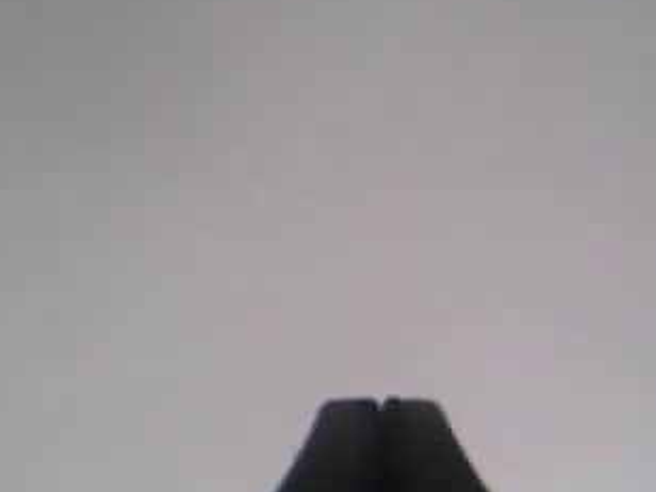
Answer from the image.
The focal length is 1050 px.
As far as I can tell, point (620, 265) is 814 mm from the camera.
Point (226, 482) sits 801 mm from the camera.
In this image, the depth of point (382, 188) is roughly 741 mm.
Point (431, 467) and point (382, 188) are 645 mm apart.
